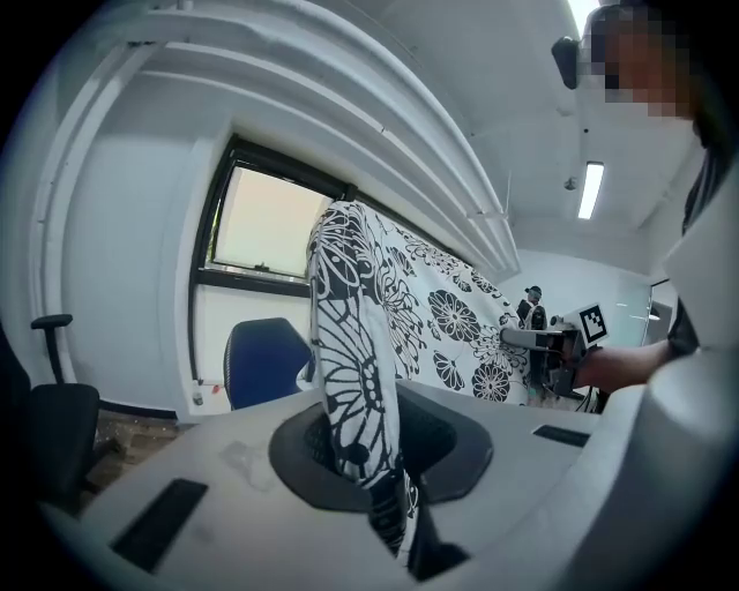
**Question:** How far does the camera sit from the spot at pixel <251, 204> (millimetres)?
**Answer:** 820 mm

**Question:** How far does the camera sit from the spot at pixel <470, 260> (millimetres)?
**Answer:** 2577 mm

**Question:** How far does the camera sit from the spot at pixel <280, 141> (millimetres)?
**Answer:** 711 mm

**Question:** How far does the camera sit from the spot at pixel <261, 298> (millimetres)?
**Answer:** 979 mm

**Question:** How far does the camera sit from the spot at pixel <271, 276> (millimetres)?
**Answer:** 1003 mm

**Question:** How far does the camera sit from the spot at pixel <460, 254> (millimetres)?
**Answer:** 2413 mm

